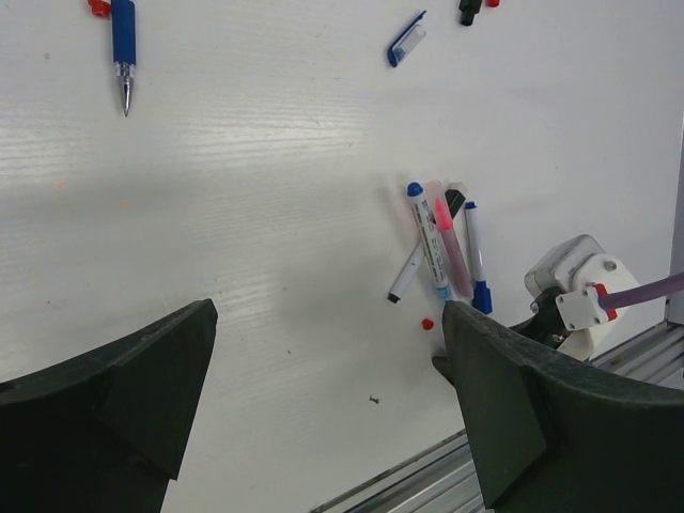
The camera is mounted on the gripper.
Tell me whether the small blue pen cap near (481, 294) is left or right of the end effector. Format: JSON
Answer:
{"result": "right"}
